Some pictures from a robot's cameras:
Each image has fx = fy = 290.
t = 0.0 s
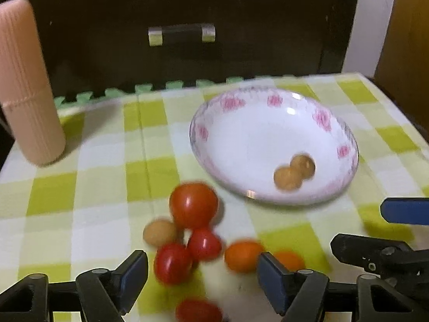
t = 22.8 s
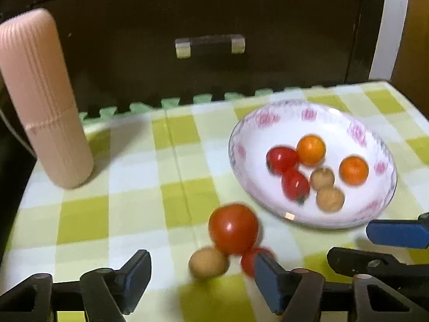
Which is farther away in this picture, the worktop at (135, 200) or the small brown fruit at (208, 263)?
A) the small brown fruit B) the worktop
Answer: B)
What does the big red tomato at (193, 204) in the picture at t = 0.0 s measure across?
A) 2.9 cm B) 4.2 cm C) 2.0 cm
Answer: B)
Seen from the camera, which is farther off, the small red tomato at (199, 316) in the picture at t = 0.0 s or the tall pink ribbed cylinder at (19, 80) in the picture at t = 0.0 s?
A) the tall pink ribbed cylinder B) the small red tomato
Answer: A)
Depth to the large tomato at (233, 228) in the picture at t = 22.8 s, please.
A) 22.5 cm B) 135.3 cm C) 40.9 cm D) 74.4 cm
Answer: A)
